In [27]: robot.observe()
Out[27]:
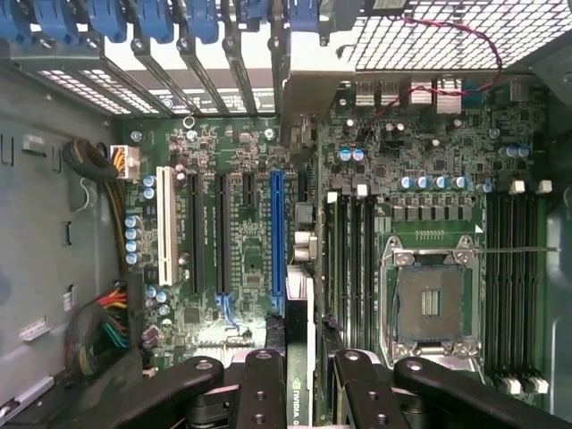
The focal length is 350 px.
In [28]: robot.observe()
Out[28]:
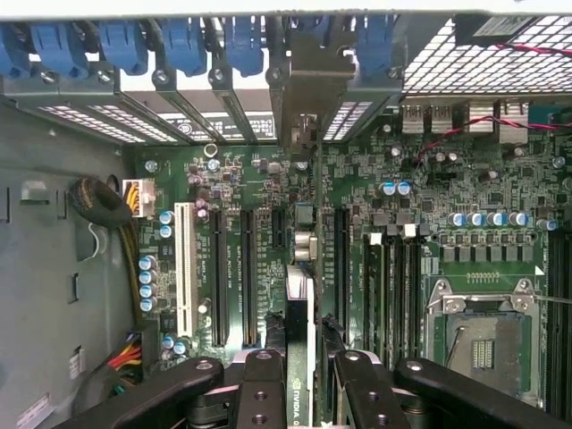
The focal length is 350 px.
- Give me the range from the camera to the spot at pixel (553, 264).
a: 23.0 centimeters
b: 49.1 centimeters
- a
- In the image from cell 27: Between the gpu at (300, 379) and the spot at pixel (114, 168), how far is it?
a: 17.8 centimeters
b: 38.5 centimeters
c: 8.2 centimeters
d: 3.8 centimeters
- a
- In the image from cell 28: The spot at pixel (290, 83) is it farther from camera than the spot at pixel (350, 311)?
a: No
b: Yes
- a
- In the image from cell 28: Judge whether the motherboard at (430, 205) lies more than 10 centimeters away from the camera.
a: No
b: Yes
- b
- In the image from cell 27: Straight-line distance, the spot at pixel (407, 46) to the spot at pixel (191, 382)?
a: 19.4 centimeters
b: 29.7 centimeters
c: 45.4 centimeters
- a
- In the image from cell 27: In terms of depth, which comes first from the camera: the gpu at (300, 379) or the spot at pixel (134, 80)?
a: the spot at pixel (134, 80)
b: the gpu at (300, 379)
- b
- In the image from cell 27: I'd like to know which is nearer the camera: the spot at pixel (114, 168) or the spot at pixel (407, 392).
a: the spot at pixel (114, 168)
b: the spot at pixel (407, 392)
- b
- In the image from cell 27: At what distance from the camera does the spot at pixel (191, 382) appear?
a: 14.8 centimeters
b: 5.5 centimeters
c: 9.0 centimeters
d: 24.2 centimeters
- c
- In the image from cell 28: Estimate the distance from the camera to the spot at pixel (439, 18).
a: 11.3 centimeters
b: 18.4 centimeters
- a
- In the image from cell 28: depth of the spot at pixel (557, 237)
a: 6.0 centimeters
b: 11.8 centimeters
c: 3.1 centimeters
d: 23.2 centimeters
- d
